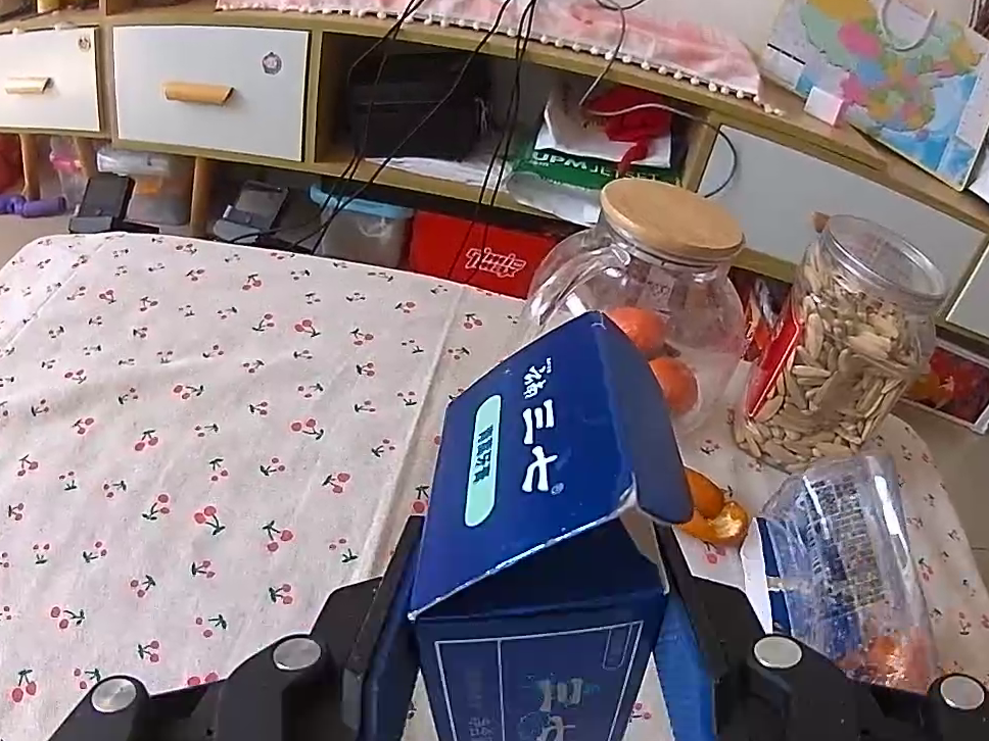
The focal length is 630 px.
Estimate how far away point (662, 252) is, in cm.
32.0
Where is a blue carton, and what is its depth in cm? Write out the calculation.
Position in the image: (536, 600)
Edge pixels: (420, 548), (665, 596)
Apparent size = sqrt((665 - 420)^2 + (596 - 548)^2) = 250 px
Real size ≈ 3.8 cm
Distance = focal length * real size / apparent size = 630 * 3.8 / 250 = 9.6 cm
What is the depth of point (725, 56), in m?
0.76
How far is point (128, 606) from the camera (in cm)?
22.6
